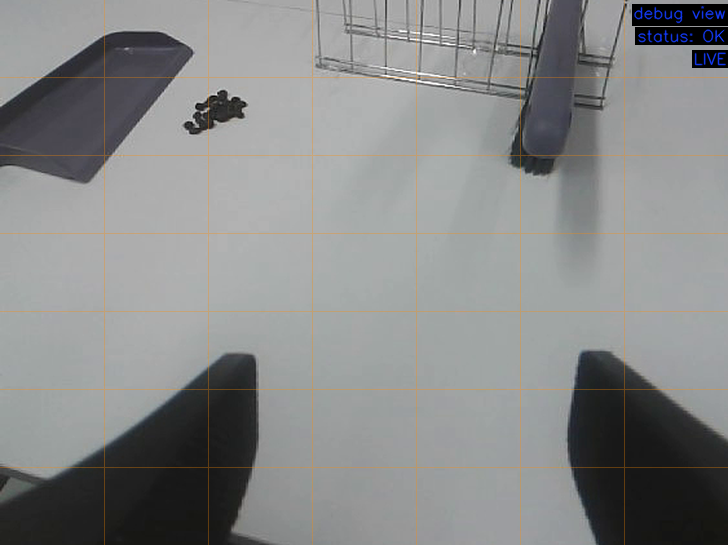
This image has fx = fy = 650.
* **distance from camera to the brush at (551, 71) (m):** 0.472
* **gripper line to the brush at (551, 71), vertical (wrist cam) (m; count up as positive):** 0.011
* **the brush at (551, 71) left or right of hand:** right
